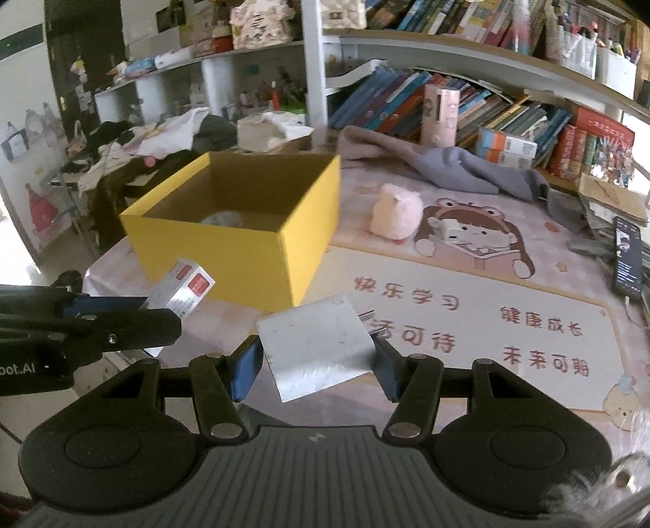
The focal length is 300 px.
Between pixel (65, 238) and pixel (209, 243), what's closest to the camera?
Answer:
pixel (209, 243)
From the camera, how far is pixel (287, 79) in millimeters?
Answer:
about 853 millimetres
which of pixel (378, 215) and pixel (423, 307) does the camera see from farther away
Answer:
pixel (378, 215)
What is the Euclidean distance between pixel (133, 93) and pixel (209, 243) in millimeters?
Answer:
about 1258 millimetres
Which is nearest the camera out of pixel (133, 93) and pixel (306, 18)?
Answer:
pixel (306, 18)
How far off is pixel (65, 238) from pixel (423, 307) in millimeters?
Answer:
about 2741 millimetres
